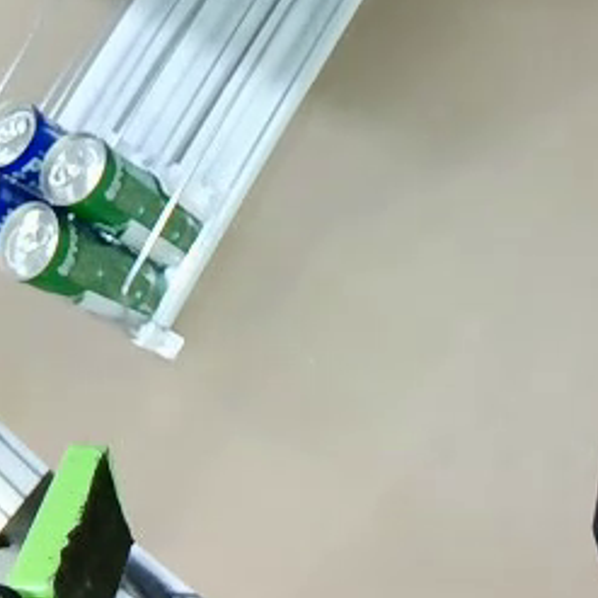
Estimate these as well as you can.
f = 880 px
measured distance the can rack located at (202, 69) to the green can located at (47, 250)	9.4 inches
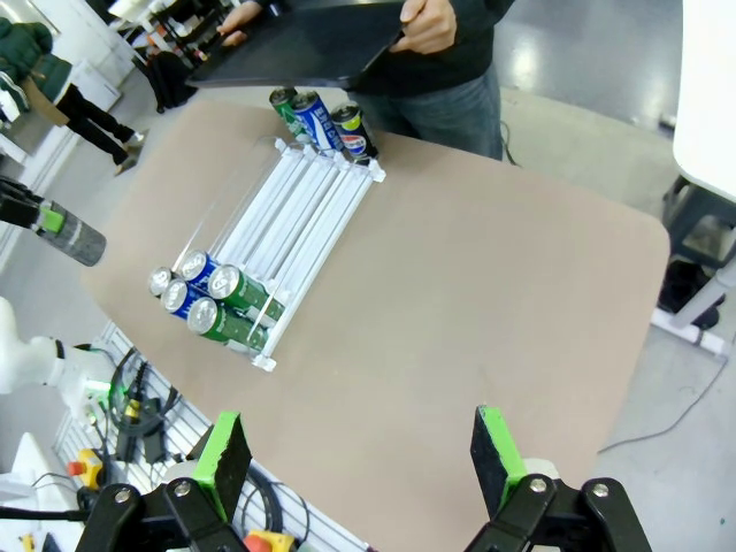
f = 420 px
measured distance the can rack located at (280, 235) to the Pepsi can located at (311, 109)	8.8 inches
